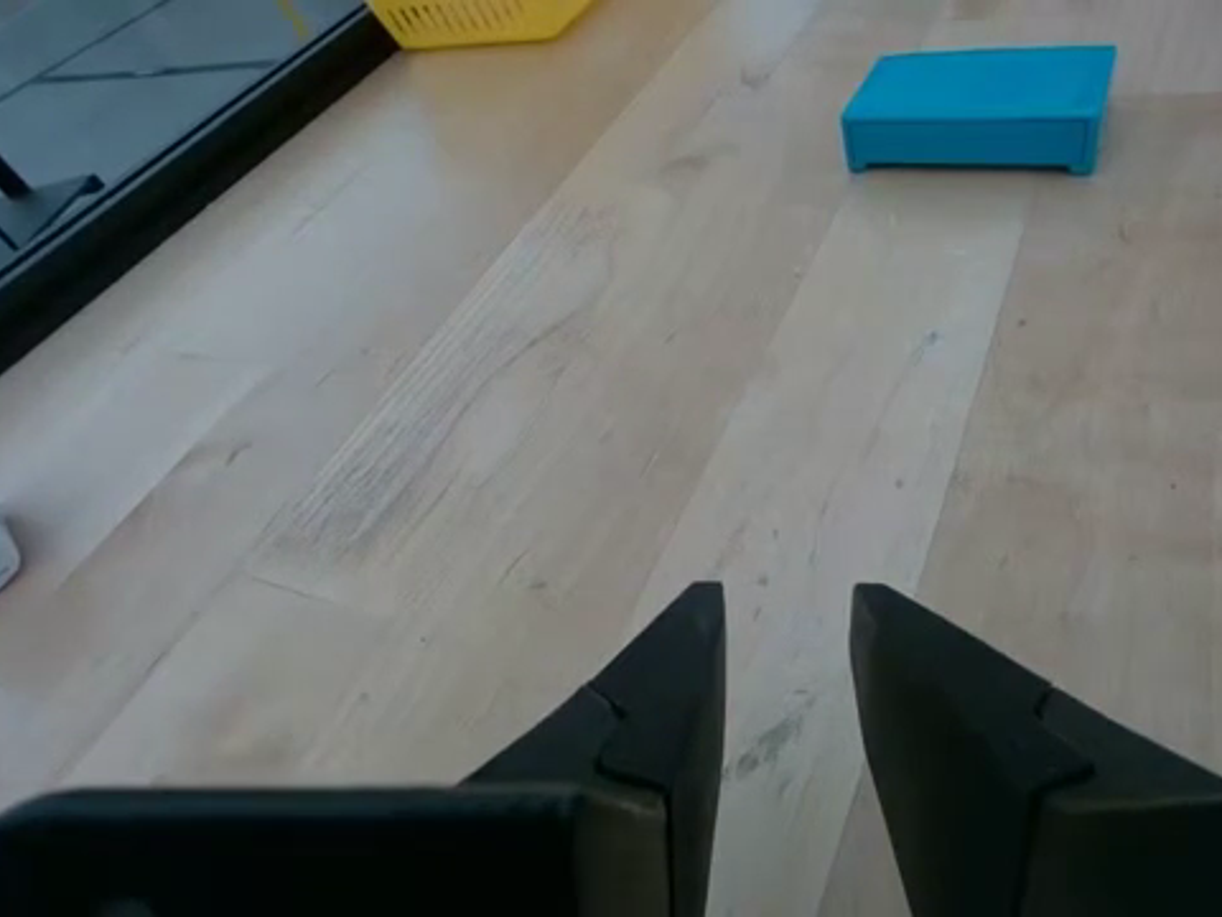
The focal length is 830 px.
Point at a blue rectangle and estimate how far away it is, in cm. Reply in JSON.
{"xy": [981, 113], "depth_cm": 19.8}
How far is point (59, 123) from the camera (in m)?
3.251
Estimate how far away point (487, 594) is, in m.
0.158
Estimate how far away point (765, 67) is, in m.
0.278
